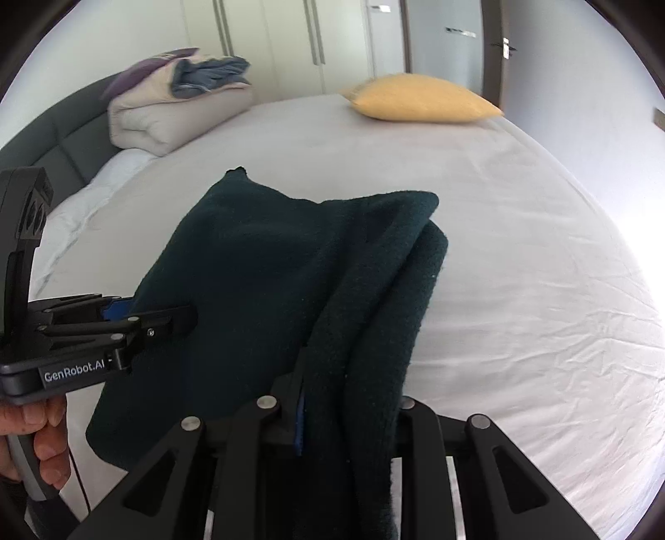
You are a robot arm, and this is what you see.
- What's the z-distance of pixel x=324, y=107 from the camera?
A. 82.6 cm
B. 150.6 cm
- A
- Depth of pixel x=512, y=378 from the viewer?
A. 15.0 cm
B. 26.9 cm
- A
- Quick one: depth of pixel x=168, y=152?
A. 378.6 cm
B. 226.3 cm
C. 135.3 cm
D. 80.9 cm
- D
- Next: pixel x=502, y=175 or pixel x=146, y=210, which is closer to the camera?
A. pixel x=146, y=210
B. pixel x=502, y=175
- B
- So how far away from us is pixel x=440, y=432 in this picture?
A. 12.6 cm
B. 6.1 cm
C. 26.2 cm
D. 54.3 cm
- B
